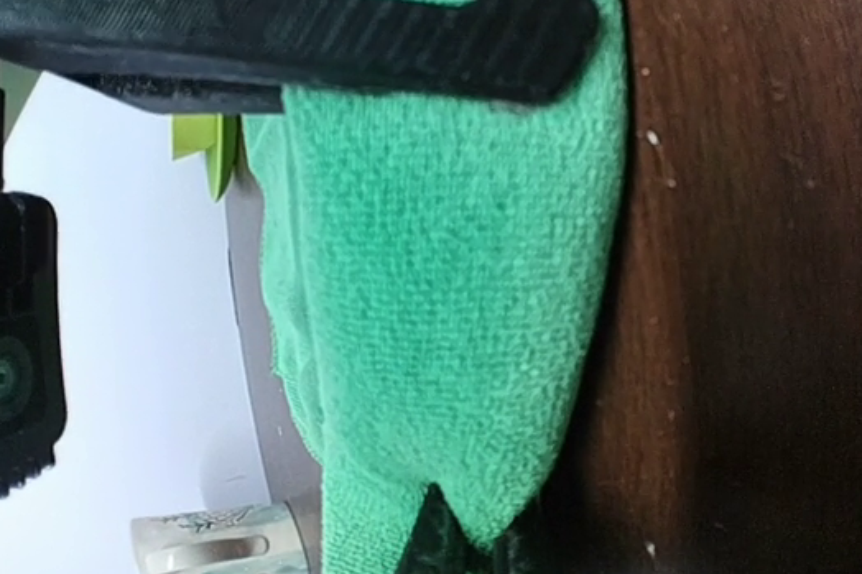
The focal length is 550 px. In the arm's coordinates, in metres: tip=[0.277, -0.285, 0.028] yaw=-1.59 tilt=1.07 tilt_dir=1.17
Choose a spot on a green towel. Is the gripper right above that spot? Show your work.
Green towel: at (436, 240)
Going straight down, the gripper lands at: (481, 504)
Gap right in the picture ≈ 0.011 m, after correcting for the viewing angle (in raw pixels, the point is left of the landing spot)
Gap up in the picture ≈ 0.052 m
Picture right, in the arm's axes = (cos(yaw), sin(yaw)) = (cos(-1.59), sin(-1.59)) = (-0.019, -1.000)
Picture up, in the arm's axes = (-sin(yaw), cos(yaw)) = (1.000, -0.019)
Move = gap right × picture right + gap up × picture up = 0.011 × (-0.019, -1.000) + 0.052 × (1.000, -0.019) = (0.052, -0.012) m
Target = tip + move = (0.277, -0.285) + (0.052, -0.012) = (0.329, -0.297) m
Length of the move = √(0.052² + (-0.012)²) = 0.053 m
Lined up (within 0.02 m)? 0.053 ≥ 0.02, so no
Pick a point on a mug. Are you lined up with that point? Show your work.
Mug: at (242, 550)
Going straight down, the gripper lands at: (481, 504)
Gap right in the picture ≈ -0.299 m
Gap up in the picture ≈ -0.231 m
Picture right, in the arm's axes = (cos(yaw), sin(yaw)) = (cos(-1.59), sin(-1.59)) = (-0.019, -1.000)
Picture up, in the arm's axes = (-sin(yaw), cos(yaw)) = (1.000, -0.019)
Move = gap right × picture right + gap up × picture up = -0.299 × (-0.019, -1.000) + (-0.231) × (1.000, -0.019) = (-0.225, 0.303) m
Target = tip + move = (0.277, -0.285) + (-0.225, 0.303) = (0.052, 0.018) m
Length of the move = √((-0.225)² + 0.303²) = 0.377 m
Lined up (within 0.02 m)? 0.377 ≥ 0.02, so no
